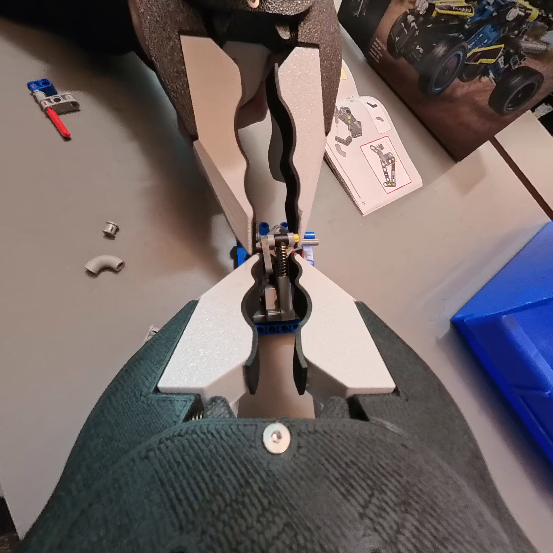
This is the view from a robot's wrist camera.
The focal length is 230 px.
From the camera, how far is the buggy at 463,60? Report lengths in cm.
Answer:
24.3 centimetres
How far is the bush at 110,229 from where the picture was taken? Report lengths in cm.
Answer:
15.5 centimetres
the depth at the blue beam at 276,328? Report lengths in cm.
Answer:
14.8 centimetres
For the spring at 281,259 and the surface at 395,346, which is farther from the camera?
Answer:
the spring at 281,259
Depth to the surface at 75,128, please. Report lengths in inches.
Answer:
6.9 inches
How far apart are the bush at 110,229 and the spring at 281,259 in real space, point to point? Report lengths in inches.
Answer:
4.6 inches
